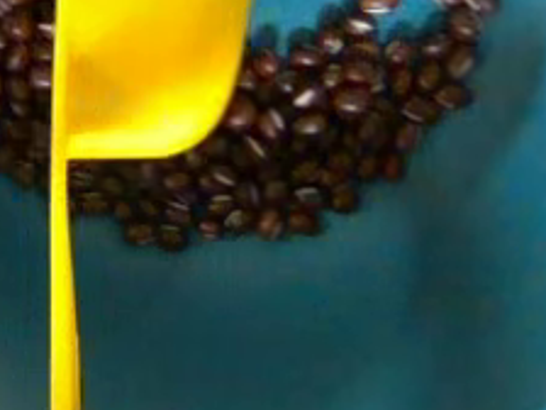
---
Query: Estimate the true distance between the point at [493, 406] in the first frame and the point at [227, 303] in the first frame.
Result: About 62 mm
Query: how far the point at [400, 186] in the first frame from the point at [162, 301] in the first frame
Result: About 60 mm
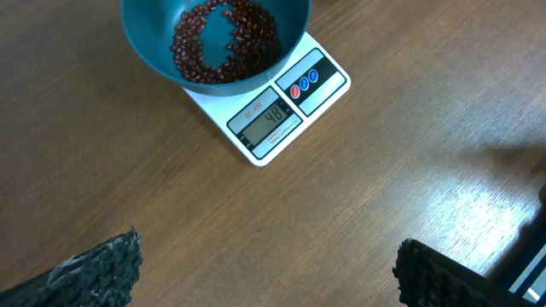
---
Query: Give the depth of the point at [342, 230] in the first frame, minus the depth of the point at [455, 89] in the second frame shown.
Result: -153 mm
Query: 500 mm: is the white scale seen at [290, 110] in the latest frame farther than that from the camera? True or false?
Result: False
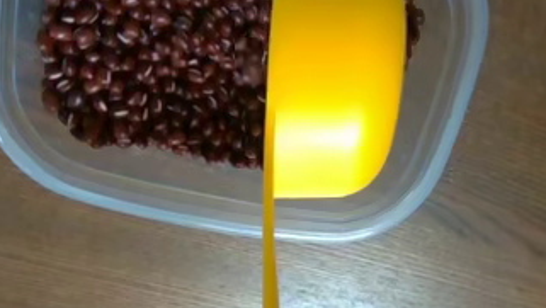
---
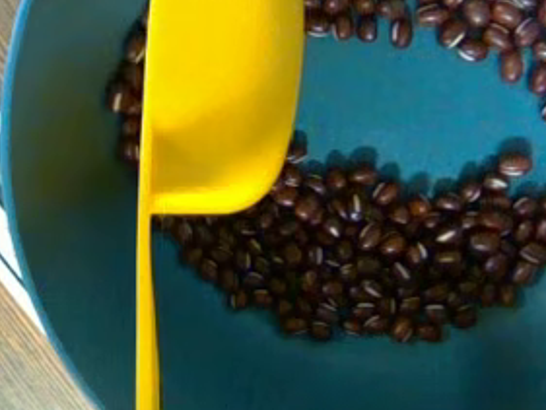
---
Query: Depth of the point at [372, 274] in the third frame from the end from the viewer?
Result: About 295 mm
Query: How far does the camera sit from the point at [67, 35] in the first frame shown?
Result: About 114 mm
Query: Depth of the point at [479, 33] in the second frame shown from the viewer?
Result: About 361 mm
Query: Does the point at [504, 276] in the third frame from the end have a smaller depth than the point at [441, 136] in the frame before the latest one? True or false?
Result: False
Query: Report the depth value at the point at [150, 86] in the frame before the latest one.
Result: About 216 mm
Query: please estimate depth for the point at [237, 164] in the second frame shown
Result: About 318 mm
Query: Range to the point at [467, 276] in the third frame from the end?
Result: About 68 mm
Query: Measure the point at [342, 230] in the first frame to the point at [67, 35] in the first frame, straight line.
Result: About 95 mm
